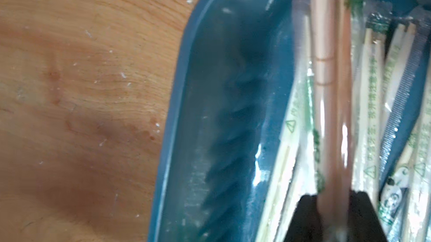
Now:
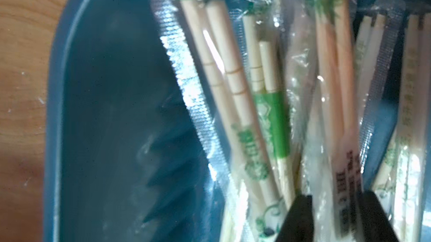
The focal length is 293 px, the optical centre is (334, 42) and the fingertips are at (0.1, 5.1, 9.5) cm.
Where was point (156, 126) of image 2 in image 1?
[221, 101]
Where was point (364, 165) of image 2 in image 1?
[390, 147]
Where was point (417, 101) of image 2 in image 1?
out of view
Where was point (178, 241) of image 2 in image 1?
[229, 200]
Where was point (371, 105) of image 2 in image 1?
[400, 95]
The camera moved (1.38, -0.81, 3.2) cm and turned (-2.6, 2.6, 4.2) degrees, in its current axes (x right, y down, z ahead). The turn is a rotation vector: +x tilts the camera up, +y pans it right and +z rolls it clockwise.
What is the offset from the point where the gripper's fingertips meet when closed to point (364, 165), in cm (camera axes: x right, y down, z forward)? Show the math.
In image 1: (390, 147)
Lens distortion: small
Corrected for the turn = (390, 147) rotated by (2.6, -2.6, -4.2) degrees = (382, 128)
Parallax in y = 128 - 165 = -37 px
Pixels from centre = 128 - 42 = 86 px
Depth = (focal length × move down - pixels from centre × move ahead) / parallax = (293 × (-0.81) - 86 × 3.2) / (-37) = (-237.33 - 275.2) / (-37) = -512.53 / (-37) = 13.9 cm
Right of the camera ≈ 1.4 cm
Down from the camera ≈ 5.4 cm
From the fingertips = (right, down, depth) - fingertips = (1.4, 5.4, 13.9) - (0.1, 5.1, 9.5) = (1.3, 0.3, 4.4) cm
If I closed now, would that point be between the fingertips? no
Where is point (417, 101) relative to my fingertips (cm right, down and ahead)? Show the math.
In image 1: out of view, so can't triangulate
Depth ≈ 11.9 cm
Right of the camera = (x - centre x) × depth / focal length = (417 - 334) × 11.9 / 293 = 3.4 cm
Down from the camera = (y - centre y) × depth / focal length = (101 - 42) × 11.9 / 293 = 2.4 cm
From the fingertips = (right, down, depth) - fingertips = (3.4, 2.4, 11.9) - (0.1, 5.1, 9.5) = (3.3, -2.7, 2.4) cm
If I closed now, would that point be between the fingertips? no
